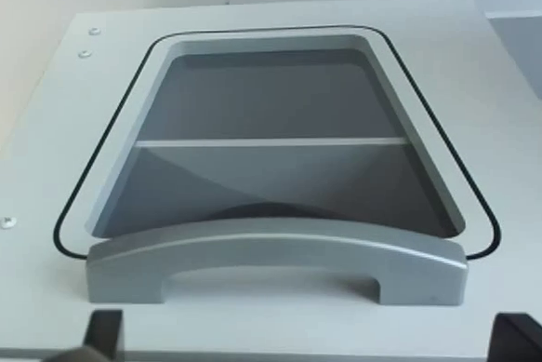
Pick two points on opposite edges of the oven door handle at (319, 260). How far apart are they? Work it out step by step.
Physical size: about 12.1 cm
Edges: (86, 259), (467, 262)
Size in the image = sqrt((467 - 86)^2 + (262 - 259)^2) = 381 px
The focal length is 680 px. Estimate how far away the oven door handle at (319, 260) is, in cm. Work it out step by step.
Distance = focal length * physical size / size in the image = 680 * 12.1 / 381 = 21.6 cm
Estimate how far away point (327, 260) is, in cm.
21.4
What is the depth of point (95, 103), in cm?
34.7
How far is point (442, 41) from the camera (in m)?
0.368
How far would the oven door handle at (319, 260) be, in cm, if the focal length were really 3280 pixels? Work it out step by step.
Distance = focal length * physical size / size in the image = 3280 * 12.1 / 381 = 104.2 cm
